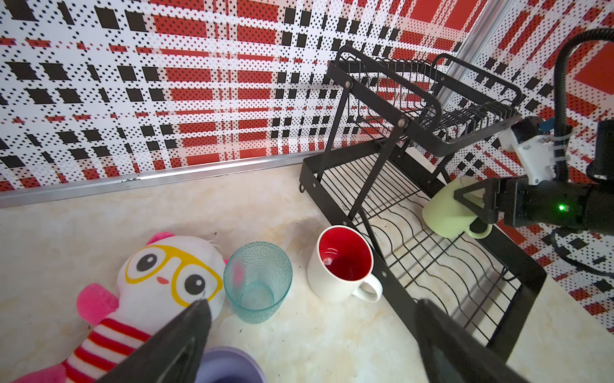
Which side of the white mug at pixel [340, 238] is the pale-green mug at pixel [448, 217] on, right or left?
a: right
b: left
a: right
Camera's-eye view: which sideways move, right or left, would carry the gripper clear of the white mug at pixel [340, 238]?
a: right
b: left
b: left
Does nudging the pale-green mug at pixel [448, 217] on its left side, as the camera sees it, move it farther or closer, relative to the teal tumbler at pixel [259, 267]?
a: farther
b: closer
a: farther
